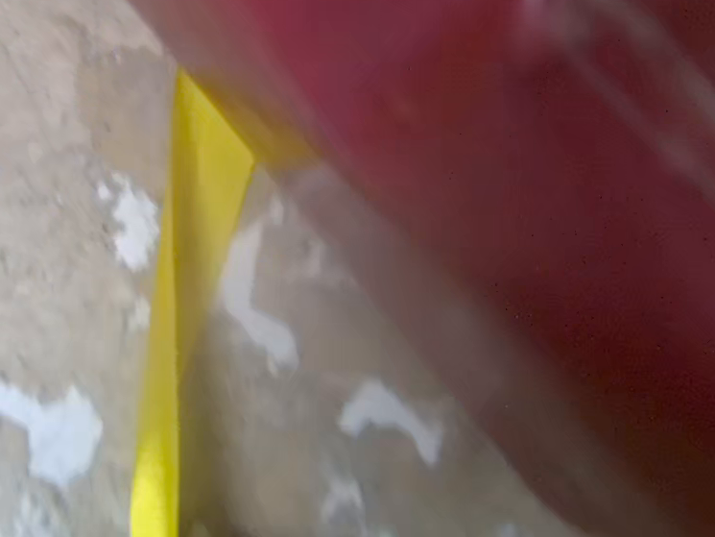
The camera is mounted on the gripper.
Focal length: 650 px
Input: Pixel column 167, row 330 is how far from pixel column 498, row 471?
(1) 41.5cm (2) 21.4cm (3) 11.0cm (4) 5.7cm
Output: 4
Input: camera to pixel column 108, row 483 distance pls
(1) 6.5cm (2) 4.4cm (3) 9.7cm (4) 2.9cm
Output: 3
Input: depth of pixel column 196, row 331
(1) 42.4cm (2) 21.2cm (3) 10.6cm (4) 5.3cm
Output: 3
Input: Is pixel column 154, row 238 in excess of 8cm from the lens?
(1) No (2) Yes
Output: 2
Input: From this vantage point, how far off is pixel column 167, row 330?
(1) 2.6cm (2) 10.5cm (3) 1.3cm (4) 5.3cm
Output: 2
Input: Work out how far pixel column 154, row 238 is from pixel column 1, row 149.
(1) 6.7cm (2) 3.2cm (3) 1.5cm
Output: 2
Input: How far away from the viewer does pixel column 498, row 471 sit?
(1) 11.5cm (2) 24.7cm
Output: 1
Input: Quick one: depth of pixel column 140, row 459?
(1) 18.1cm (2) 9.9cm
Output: 2
